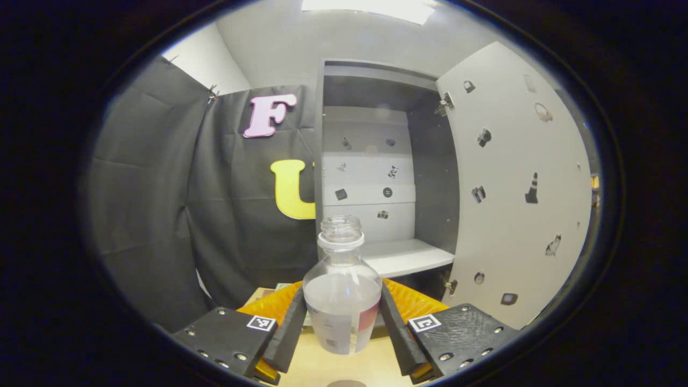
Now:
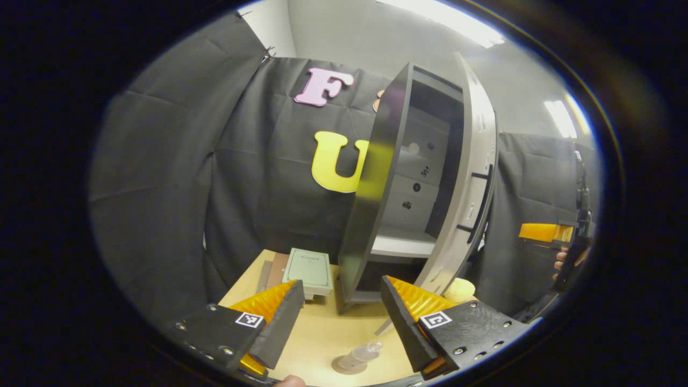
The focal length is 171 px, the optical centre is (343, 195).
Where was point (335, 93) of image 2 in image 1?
[281, 118]
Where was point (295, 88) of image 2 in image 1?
[242, 123]
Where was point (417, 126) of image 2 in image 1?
[367, 125]
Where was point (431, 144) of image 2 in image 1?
[391, 140]
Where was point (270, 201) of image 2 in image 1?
[247, 242]
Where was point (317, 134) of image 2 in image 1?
[272, 165]
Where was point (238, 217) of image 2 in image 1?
[225, 263]
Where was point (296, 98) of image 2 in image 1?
[245, 133]
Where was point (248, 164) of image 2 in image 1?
[218, 210]
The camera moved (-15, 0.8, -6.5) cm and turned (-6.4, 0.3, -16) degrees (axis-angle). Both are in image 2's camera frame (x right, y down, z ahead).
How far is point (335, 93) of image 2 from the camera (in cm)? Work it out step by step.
Same point in image 1: (281, 118)
Lens distortion: too large to triangulate
Depth by eye ≈ 82.2 cm
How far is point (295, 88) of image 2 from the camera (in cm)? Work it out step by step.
Same point in image 1: (242, 123)
Lens distortion: too large to triangulate
Depth by eye ≈ 77.6 cm
